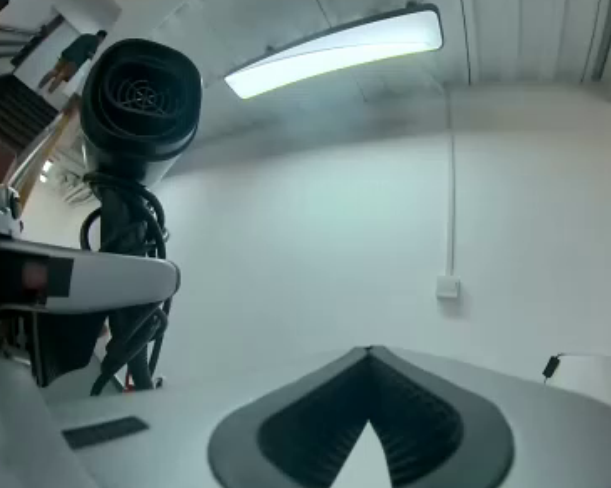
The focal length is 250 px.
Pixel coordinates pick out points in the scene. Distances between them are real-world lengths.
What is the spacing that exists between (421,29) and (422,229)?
32.65 inches

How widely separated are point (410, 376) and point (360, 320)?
1021 millimetres

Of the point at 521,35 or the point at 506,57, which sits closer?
the point at 521,35

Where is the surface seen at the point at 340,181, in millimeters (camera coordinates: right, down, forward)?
(188, -347, 1361)

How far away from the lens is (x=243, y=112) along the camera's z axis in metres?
1.98

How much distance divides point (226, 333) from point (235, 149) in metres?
1.50

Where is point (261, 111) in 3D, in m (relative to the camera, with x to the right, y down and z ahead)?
(-0.387, -1.057, 1.911)

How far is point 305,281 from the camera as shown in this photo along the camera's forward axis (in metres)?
1.26

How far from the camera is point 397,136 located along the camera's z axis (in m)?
1.26

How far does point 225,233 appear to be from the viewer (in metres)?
1.77

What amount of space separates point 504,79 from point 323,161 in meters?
1.22

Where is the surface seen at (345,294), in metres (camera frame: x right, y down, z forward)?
(0.174, 0.230, 1.118)

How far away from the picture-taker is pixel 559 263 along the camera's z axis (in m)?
0.65

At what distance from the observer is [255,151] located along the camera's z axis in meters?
1.95

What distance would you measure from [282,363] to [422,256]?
0.81 metres

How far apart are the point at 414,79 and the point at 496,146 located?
701mm

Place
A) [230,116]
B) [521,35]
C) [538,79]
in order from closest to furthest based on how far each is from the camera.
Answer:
[521,35]
[538,79]
[230,116]

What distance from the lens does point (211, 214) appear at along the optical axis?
1.95 m

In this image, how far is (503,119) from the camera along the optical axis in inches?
36.53

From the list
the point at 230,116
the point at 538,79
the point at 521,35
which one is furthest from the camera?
the point at 230,116

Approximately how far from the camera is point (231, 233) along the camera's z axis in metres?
1.72

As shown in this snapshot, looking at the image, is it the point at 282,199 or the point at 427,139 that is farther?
the point at 282,199

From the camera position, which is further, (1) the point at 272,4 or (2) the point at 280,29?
(2) the point at 280,29
